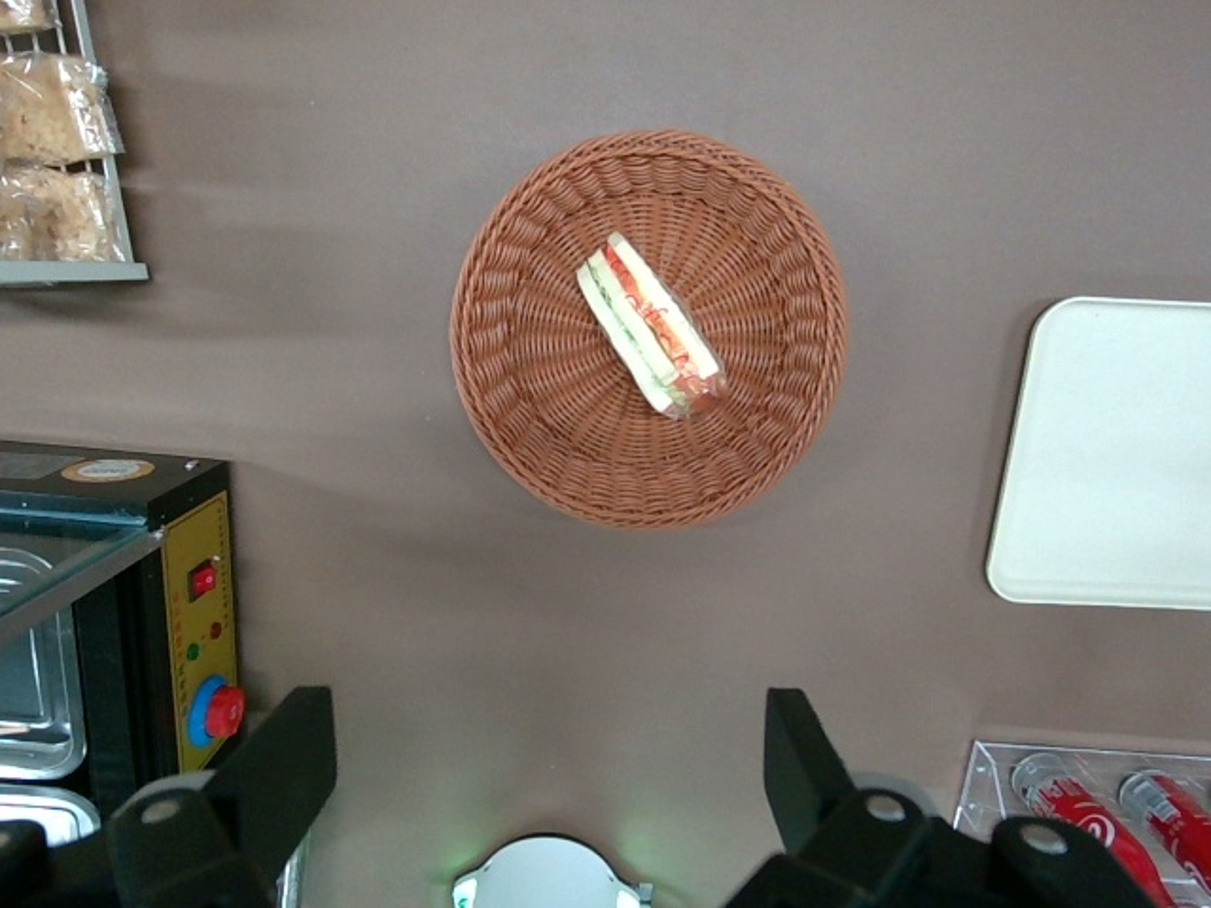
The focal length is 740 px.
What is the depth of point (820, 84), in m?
0.543
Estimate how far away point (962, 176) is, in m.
0.560
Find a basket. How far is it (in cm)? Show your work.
Position in the image: (540, 426)
Endpoints: (451, 329), (846, 329)
Size in pixels = 846 − 451 = 395 px
Real size ≈ 29.0 cm
Distance from the camera = focal length × real size / size in pixels = 740 × 29.0 / 395 = 54.3 cm
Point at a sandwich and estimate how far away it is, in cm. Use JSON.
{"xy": [649, 326], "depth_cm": 49.6}
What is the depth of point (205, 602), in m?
0.597
